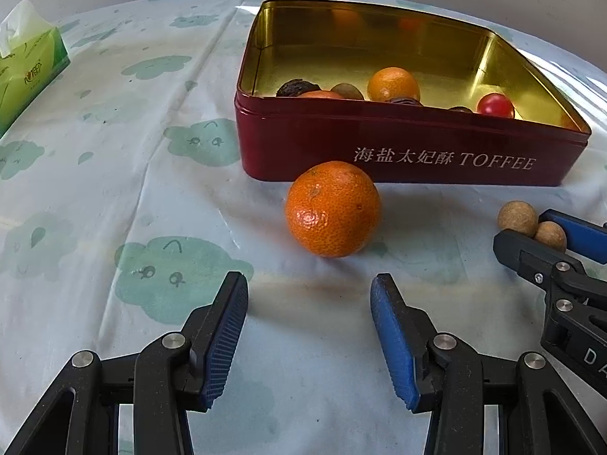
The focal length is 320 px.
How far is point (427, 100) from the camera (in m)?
0.238
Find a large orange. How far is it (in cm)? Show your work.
Position in the image: (332, 205)
Edges: (300, 243), (367, 175)
Size in the image = √((367 - 300)² + (243 - 175)²) = 95 px
Real size ≈ 4.0 cm
Distance from the camera = focal length · real size / size in the image = 320 · 4.0 / 95 = 13.5 cm
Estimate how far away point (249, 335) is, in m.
0.118
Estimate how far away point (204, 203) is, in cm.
15.8
